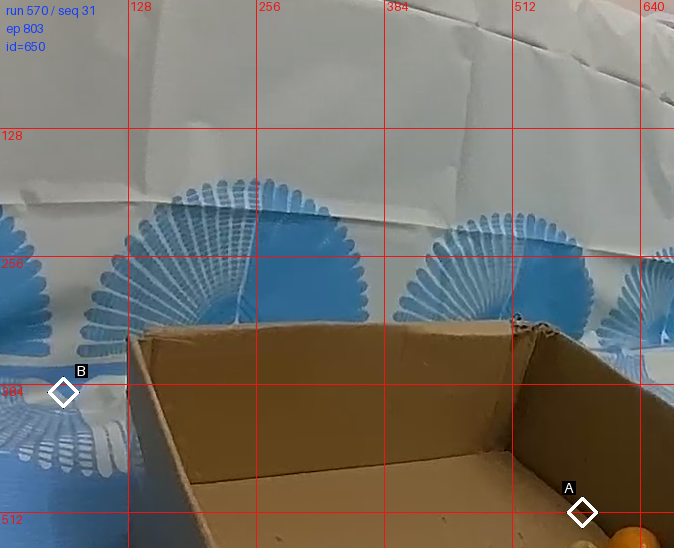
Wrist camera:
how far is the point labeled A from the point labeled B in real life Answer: 417 millimetres
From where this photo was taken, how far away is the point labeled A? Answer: 439 millimetres
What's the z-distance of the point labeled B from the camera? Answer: 561 millimetres
